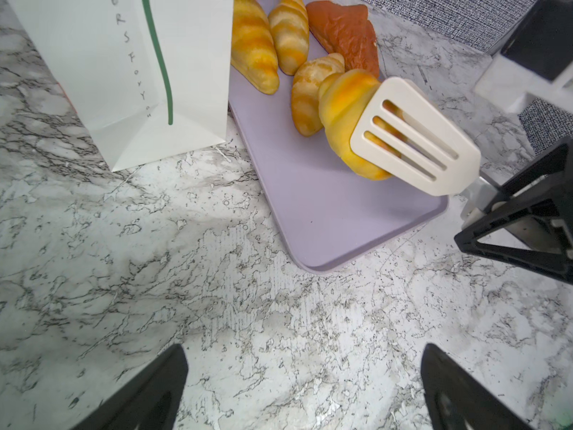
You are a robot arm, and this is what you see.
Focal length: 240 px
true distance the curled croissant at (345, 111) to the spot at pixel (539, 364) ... 43 centimetres
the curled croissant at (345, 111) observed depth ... 18 centimetres
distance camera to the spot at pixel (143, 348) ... 19 centimetres
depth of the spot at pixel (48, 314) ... 18 centimetres
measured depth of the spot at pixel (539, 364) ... 31 centimetres
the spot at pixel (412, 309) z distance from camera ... 28 centimetres
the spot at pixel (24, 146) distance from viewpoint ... 22 centimetres
